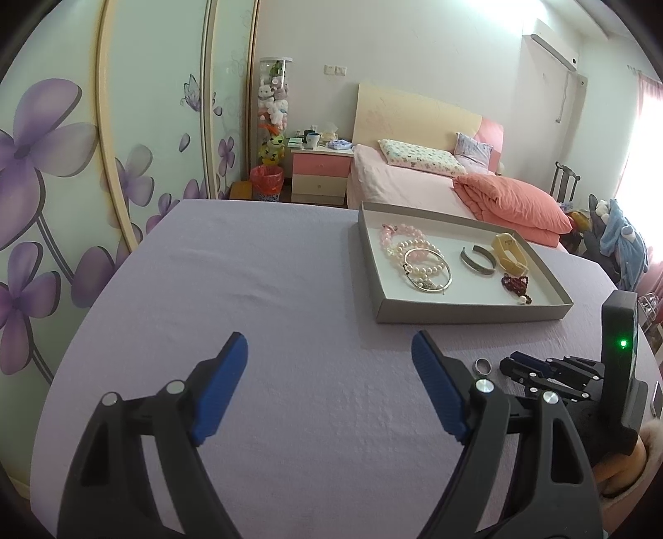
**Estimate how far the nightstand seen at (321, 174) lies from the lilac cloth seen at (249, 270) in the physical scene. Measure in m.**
About 1.7 m, straight-line.

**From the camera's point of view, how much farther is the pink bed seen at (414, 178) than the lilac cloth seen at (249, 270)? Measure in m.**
Looks like 1.2 m.

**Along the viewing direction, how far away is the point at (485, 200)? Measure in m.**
Its depth is about 1.2 m.

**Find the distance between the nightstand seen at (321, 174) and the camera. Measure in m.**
Maybe 1.9 m.

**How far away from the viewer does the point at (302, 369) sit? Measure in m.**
I'd estimate 0.2 m.

